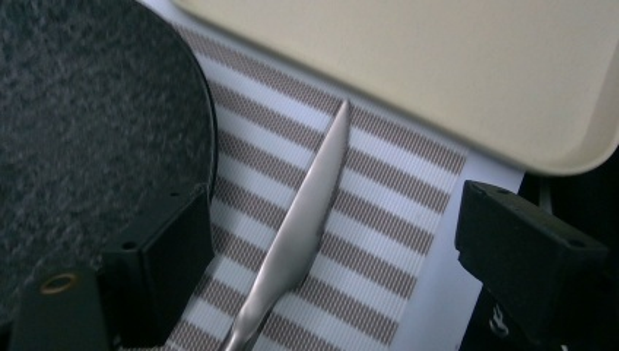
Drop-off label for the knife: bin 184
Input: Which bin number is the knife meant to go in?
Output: Bin 184
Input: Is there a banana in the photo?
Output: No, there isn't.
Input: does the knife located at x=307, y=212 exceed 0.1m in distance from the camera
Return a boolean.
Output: True
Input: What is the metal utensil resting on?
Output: It is resting on a striped grey-brown and white mat.
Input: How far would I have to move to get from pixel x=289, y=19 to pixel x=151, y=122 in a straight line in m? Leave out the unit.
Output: 0.100
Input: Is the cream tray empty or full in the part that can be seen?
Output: The visible part of the cream tray is empty.
